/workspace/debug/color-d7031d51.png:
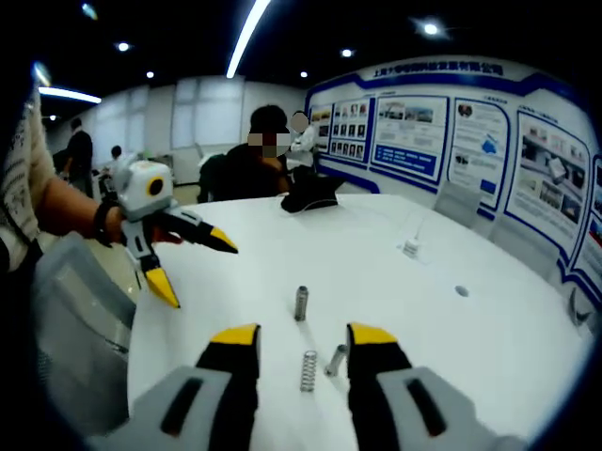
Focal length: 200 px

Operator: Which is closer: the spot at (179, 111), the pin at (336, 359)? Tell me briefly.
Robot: Closer: the pin at (336, 359)
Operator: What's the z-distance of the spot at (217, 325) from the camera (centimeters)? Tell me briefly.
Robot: It's roughly 23.0 centimeters from the lens.
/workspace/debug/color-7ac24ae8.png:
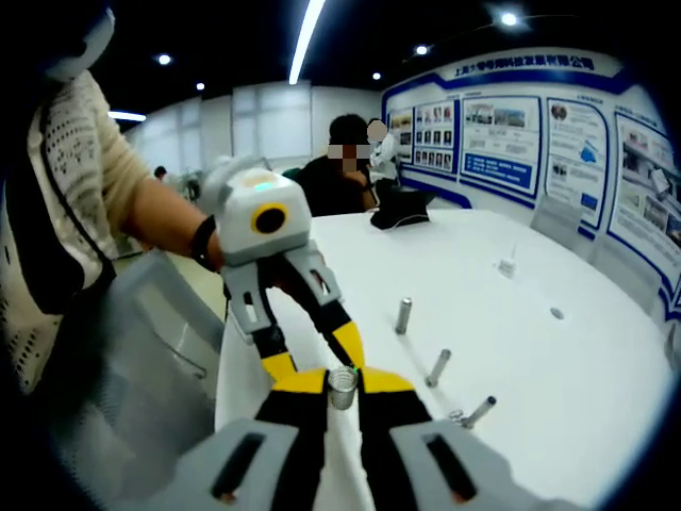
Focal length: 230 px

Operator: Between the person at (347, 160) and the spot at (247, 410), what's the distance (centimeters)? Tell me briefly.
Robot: ~96.6 centimeters
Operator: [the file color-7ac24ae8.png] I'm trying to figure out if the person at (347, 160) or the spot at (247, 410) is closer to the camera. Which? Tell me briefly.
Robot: The spot at (247, 410) sits closer.
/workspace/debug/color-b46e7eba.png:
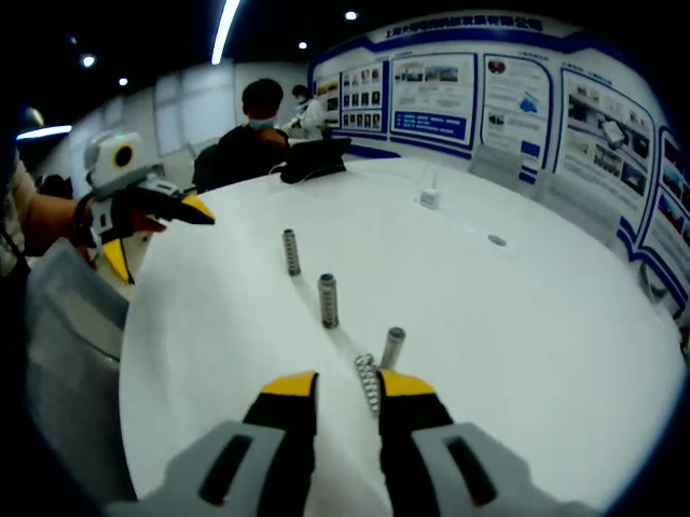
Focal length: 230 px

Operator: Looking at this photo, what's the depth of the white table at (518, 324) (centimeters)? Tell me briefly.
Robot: Its depth is about 20.0 centimeters.
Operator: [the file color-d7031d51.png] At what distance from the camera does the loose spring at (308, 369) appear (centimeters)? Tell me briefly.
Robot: Close to 18.7 centimeters.
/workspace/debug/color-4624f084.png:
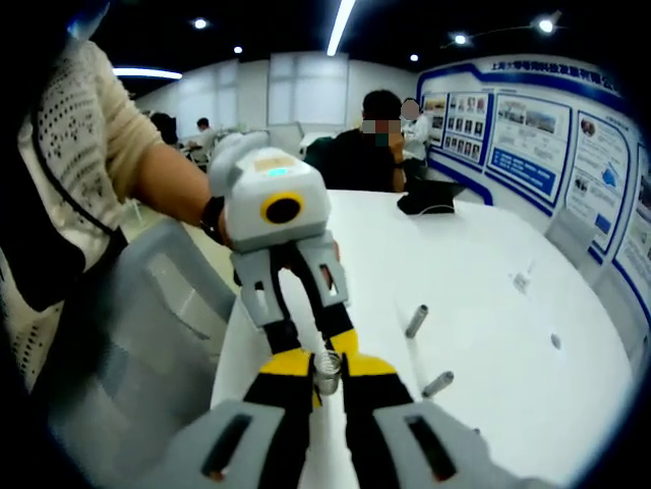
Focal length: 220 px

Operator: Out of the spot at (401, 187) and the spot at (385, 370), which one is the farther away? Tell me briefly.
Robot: The spot at (401, 187) is farther.
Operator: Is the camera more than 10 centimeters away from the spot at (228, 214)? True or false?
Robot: true
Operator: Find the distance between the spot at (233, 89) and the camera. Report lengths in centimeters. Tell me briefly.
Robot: 318.4 centimeters from the camera.
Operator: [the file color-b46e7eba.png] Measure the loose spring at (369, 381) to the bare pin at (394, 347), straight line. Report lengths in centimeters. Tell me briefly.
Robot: ~4.5 centimeters
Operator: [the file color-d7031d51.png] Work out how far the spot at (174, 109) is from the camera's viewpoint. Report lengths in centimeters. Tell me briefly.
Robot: Close to 297.8 centimeters.
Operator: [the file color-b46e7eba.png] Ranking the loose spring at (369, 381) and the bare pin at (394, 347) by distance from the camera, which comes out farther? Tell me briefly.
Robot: It would be the loose spring.
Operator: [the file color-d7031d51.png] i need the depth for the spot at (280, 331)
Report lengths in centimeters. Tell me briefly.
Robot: The spot at (280, 331) sits about 23.8 centimeters away.
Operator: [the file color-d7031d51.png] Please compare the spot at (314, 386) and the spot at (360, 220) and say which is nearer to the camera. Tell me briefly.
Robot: Going with the spot at (314, 386).
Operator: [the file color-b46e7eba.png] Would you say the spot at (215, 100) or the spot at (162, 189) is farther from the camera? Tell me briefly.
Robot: It would be the spot at (215, 100).
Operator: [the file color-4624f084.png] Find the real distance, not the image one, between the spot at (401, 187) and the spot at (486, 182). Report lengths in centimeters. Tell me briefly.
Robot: Approximately 212.0 centimeters.
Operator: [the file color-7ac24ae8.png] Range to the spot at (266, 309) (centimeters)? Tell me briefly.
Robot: 16.3 centimeters, roughly.
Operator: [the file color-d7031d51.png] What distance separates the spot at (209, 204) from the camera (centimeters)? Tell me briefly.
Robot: The depth is 66.5 centimeters.
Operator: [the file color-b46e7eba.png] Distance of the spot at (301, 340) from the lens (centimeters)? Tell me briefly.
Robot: The spot at (301, 340) sits about 19.5 centimeters away.
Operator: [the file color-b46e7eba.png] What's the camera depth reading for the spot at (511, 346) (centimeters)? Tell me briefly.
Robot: 17.9 centimeters, roughly.
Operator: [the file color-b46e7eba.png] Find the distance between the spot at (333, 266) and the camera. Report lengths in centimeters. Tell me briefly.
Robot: Estimated at 28.7 centimeters.
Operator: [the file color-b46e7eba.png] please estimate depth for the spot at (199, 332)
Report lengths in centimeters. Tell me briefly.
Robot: It's about 19.2 centimeters away.
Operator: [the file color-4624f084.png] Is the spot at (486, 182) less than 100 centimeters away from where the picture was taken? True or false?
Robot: false
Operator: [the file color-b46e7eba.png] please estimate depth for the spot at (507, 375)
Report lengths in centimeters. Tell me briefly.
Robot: Approximately 15.3 centimeters.
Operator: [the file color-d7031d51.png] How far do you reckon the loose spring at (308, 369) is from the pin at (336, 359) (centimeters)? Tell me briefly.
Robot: approx 4.6 centimeters
